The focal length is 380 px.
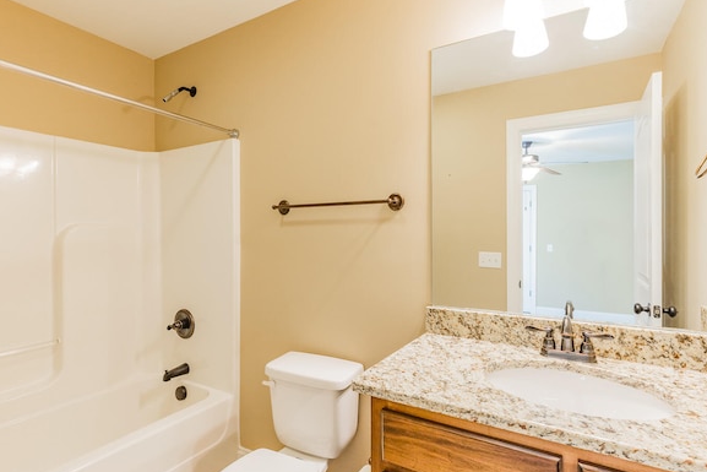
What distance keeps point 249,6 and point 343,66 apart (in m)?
0.65

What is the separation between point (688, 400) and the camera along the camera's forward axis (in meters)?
0.89

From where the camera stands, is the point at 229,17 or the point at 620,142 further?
the point at 229,17

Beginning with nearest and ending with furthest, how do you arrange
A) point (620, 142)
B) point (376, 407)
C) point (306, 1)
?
point (376, 407) < point (620, 142) < point (306, 1)

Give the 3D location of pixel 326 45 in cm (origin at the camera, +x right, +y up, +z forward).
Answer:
(-12, 89, 177)

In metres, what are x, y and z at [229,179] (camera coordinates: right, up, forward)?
(-0.67, 0.31, 2.07)

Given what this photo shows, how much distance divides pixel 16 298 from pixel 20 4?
147 cm

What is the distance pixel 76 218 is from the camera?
2.13 metres

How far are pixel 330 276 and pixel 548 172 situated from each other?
101 centimetres

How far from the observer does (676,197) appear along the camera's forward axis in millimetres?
1153

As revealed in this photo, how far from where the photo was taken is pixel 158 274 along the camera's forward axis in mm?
2423

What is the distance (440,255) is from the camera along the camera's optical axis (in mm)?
1508

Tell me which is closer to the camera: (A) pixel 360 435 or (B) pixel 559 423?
(B) pixel 559 423

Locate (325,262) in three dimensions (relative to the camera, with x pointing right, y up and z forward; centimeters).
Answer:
(-13, -13, 179)

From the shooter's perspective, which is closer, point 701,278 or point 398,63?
point 701,278

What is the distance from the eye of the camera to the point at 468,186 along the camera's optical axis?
149 centimetres

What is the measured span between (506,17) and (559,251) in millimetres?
836

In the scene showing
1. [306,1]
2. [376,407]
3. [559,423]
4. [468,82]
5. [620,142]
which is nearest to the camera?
[559,423]

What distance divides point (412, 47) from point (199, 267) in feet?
5.34

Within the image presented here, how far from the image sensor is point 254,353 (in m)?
2.04

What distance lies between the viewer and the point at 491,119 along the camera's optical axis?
146cm

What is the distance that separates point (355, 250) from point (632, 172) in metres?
1.06

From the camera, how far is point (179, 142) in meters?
2.39
